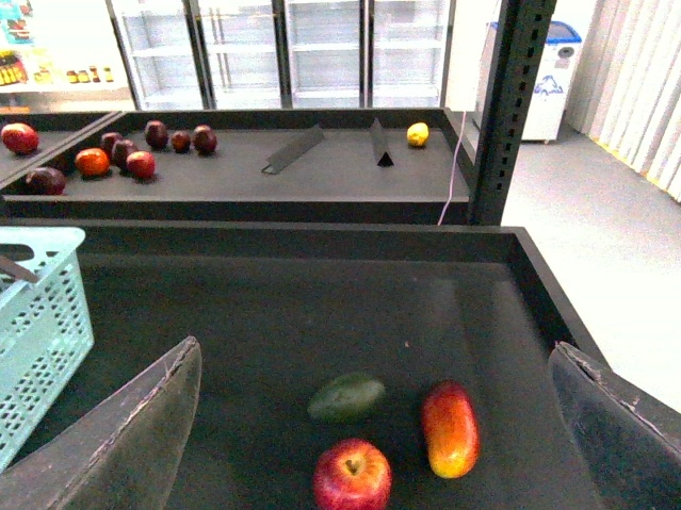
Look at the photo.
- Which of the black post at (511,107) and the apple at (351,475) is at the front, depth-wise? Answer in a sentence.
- The apple is in front.
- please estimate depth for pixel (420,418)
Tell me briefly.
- Roughly 0.529 m.
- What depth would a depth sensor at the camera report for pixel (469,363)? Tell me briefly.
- 0.611 m.
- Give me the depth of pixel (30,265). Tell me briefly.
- About 0.478 m from the camera.
